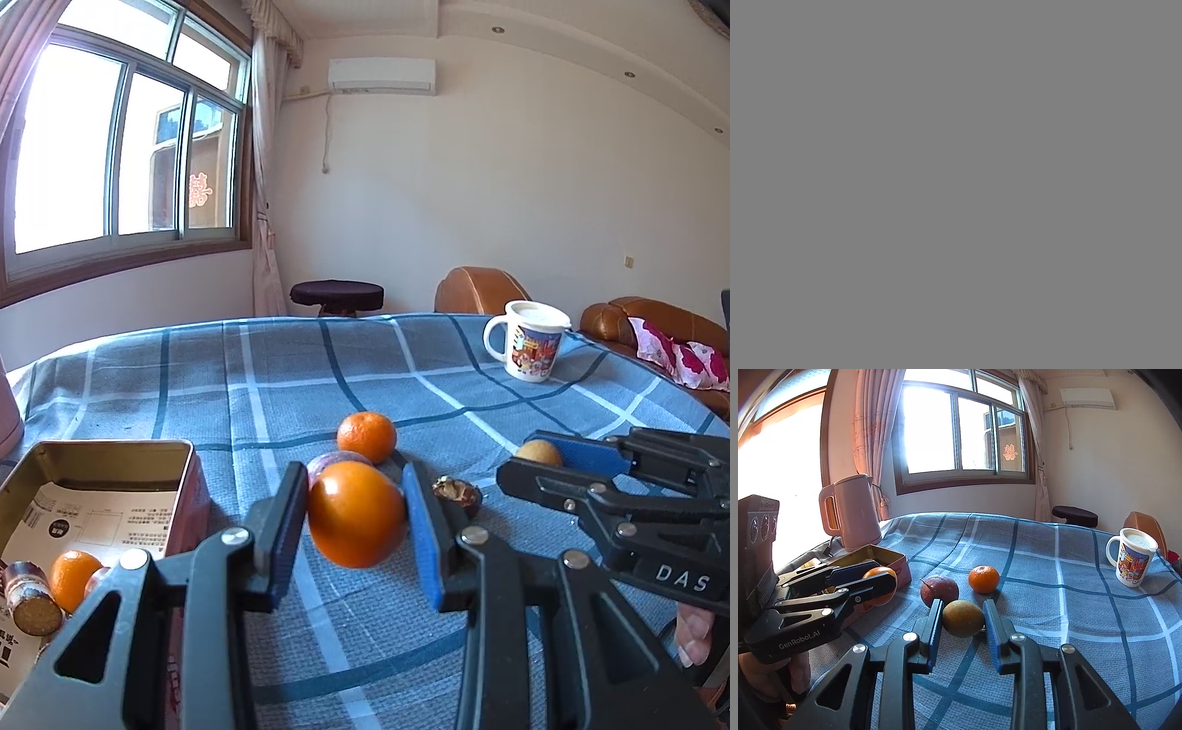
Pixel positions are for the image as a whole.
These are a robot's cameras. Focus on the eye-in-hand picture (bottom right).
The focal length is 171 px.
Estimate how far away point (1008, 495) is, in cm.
184.0
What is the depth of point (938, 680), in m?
0.138
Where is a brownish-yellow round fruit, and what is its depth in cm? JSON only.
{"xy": [963, 618], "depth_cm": 10.2}
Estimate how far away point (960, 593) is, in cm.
26.3
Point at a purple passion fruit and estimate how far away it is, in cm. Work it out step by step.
Location: (938, 589)
Edges: (920, 593), (958, 587)
Span in the image = √((958 − 920)² + (593 − 587)²) = 38 px
True span ≈ 5.0 cm
Depth = focal length × true span ÷ span in the image = 171 × 5.0 ÷ 38 = 22.5 cm
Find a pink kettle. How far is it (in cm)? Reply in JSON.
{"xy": [850, 516], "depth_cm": 42.1}
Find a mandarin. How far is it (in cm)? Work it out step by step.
Location: (983, 579)
Edges: (967, 579), (999, 579)
Span in the image = 999 − 967 = 32 px
True span ≈ 4.9 cm
Depth = focal length × true span ÷ span in the image = 171 × 4.9 ÷ 32 = 26.2 cm
